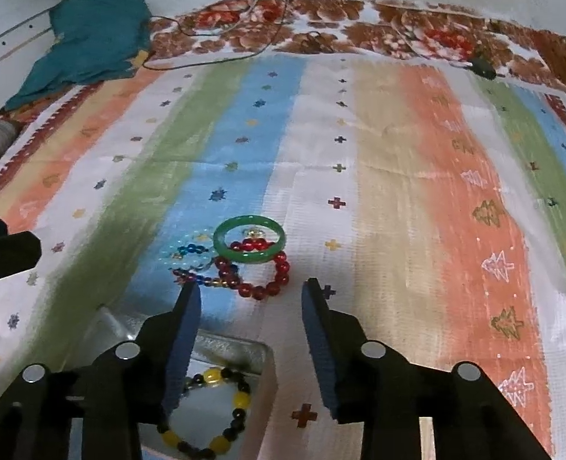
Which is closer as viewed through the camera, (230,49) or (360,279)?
(360,279)

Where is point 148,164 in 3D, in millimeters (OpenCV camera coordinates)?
(-196, -95, 438)

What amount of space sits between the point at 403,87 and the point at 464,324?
1.512 feet

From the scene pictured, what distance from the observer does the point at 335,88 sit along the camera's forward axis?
54.9 centimetres

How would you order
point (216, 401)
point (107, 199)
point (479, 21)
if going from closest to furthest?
point (216, 401) → point (107, 199) → point (479, 21)

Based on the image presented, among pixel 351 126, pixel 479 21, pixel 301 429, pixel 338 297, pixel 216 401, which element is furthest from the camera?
pixel 479 21

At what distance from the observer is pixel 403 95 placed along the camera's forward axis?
521mm

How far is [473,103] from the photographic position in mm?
503

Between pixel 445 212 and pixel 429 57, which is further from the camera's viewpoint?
pixel 429 57

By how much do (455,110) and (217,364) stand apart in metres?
0.538

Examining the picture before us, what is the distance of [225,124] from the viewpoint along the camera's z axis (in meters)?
0.492

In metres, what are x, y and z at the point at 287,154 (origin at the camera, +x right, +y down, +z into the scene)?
(0.006, -0.101, 0.426)

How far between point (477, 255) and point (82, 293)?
0.423 meters

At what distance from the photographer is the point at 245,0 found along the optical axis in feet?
2.747

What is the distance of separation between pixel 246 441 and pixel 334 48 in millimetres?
781

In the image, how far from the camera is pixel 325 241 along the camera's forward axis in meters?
0.328

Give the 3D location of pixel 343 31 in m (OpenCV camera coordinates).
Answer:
(0.167, -0.512, 0.723)

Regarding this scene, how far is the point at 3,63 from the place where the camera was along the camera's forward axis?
67.2 cm

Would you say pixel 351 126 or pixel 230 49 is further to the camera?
pixel 230 49

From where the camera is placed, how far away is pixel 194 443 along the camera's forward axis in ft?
0.660

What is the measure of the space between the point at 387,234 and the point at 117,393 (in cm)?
30.6

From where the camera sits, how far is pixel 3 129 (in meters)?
0.530

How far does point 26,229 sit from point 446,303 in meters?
0.537
